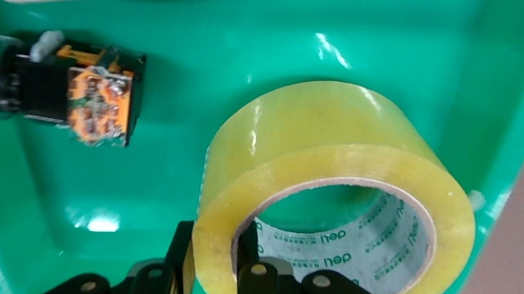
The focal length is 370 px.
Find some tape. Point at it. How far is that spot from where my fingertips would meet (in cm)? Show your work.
Where the fingertips would meet: at (217, 242), depth ≈ 16.4 cm
Tape: at (399, 236), depth ≈ 17.7 cm
Ahead = object depth − fingertip depth = 17.7 − 16.4 = 1.3 cm
Right of the fingertips ≈ 8.7 cm
Down from the fingertips ≈ 0.2 cm
Total distance = √(ahead² + right² + down²) = √(1.3² + 8.7² + 0.2²) = 8.8 cm
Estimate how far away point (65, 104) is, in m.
0.145
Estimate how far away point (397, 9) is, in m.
0.158
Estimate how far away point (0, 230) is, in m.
0.184
